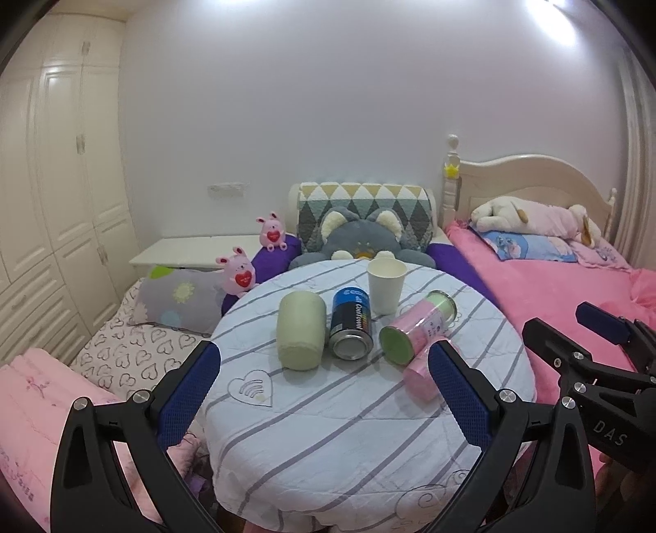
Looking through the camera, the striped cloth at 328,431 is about 25.3 centimetres away.
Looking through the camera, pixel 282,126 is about 117.5 centimetres away.
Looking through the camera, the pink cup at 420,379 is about 26.8 centimetres away.
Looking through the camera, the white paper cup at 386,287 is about 41.5 centimetres away.
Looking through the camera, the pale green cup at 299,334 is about 32.9 centimetres away.
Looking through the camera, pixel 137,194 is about 145.6 centimetres away.
